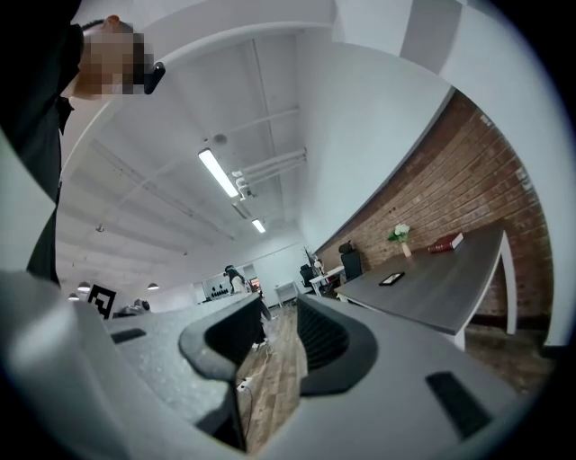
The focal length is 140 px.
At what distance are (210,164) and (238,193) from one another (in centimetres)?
89.1

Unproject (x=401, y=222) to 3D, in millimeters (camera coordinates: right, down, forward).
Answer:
(1146, -79, 1060)

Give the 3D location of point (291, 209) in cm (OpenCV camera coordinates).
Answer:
(32.1, -74.0, 479.6)

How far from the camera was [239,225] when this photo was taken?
16.062ft

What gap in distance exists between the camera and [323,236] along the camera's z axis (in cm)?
325.5

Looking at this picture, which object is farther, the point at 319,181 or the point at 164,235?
the point at 164,235

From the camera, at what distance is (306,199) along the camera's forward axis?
3.369m

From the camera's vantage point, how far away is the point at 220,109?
1427mm

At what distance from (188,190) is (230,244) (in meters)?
2.939

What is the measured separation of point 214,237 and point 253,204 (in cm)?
252.6

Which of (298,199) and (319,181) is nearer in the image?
(319,181)

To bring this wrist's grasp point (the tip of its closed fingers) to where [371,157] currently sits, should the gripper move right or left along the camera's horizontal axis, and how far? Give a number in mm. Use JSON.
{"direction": "right", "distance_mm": 785}

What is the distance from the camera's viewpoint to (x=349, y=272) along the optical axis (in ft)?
7.001

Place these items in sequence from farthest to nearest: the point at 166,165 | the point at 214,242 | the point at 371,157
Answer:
the point at 214,242 → the point at 166,165 → the point at 371,157

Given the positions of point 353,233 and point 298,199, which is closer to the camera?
point 353,233

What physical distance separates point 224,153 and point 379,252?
2.869 metres

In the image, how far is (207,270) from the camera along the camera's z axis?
474.1 cm

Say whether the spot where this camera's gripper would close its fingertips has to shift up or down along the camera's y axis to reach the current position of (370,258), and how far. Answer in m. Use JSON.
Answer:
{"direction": "down", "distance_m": 0.364}

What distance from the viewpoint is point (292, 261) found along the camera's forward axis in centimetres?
497.4

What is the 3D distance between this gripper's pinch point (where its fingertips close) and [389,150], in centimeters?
123.8

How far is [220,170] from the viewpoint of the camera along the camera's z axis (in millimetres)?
1936

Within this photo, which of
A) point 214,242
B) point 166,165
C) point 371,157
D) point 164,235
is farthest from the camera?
point 214,242

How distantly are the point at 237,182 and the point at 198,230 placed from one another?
2923 mm

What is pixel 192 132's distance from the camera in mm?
1564

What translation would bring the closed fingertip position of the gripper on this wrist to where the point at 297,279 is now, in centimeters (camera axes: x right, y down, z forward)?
(56.1, 173.2, 463.5)

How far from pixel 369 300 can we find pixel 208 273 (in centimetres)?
536.8

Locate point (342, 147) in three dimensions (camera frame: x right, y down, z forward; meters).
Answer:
(0.656, -0.903, 1.280)
